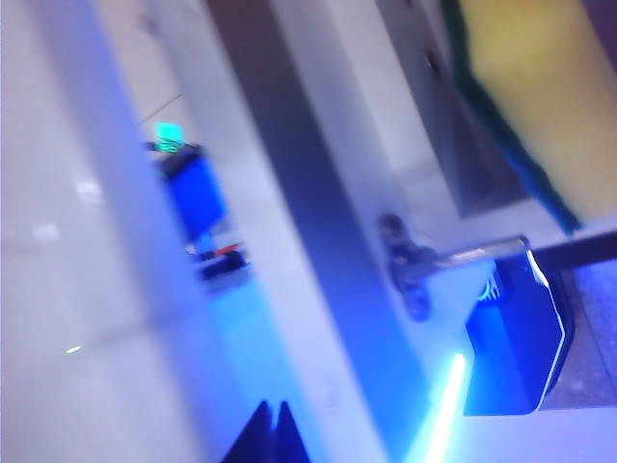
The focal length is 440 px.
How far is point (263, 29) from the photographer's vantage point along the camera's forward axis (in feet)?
0.43

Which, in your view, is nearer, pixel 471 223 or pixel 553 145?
pixel 553 145

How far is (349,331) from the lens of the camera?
0.415ft

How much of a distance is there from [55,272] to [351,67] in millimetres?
125

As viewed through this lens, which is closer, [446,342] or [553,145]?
[553,145]

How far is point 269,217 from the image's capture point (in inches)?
4.74

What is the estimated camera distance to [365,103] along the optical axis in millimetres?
173

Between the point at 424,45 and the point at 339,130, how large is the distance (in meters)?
0.07

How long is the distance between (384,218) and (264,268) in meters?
0.06

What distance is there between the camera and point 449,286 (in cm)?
18.7

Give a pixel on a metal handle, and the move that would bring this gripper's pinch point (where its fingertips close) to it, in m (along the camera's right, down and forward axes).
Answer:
(453, 258), offset (0.057, -0.027, 0.056)

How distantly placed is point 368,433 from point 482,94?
0.327ft

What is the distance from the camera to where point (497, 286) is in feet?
2.29

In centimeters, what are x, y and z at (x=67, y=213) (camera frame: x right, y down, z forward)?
(-6.8, -0.5, 12.2)

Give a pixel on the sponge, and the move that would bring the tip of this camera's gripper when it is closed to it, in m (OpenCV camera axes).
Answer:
[540,87], offset (0.068, -0.075, 0.020)

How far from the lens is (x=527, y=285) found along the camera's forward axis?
696mm

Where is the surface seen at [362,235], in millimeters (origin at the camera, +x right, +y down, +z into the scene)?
(16, 2, 146)

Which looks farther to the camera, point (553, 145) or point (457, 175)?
point (457, 175)

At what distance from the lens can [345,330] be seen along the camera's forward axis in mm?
125
